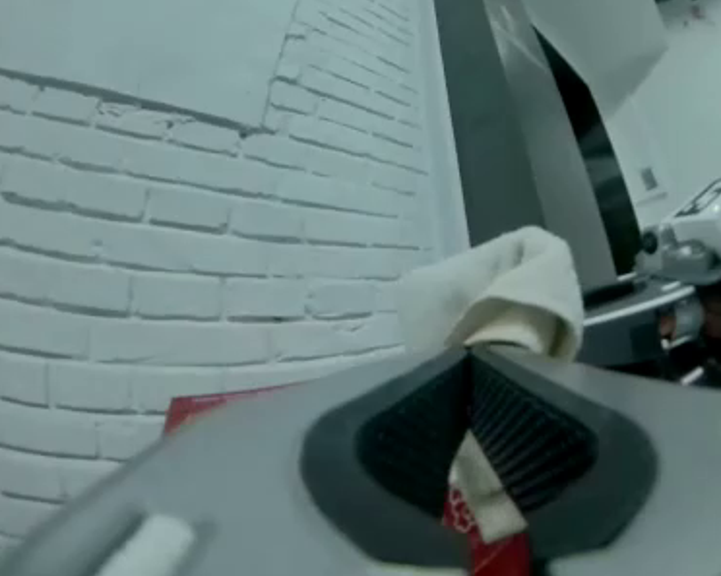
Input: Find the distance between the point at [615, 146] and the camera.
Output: 1861 millimeters
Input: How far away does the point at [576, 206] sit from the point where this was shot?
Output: 633 millimeters
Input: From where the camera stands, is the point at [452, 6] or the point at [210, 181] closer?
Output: the point at [210, 181]
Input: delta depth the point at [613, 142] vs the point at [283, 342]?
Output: 1377 millimeters
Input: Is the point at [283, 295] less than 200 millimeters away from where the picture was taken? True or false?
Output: false
